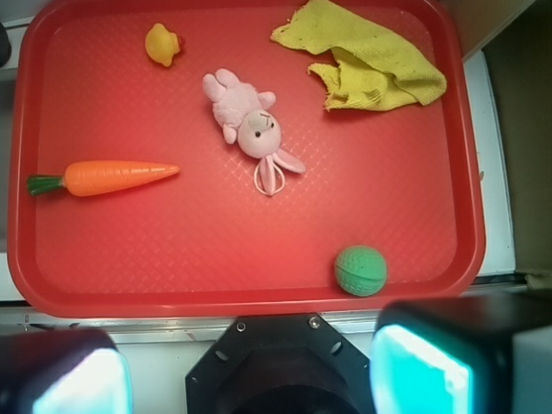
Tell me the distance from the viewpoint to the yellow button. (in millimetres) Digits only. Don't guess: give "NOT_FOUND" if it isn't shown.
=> NOT_FOUND
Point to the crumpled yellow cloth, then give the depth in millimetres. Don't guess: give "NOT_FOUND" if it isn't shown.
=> (x=370, y=59), 292 millimeters
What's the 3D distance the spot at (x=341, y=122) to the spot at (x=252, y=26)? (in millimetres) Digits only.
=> 121
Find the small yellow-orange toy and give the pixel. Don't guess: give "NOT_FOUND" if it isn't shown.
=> (x=164, y=45)
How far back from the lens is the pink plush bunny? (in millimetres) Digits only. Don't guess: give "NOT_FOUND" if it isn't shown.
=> 263
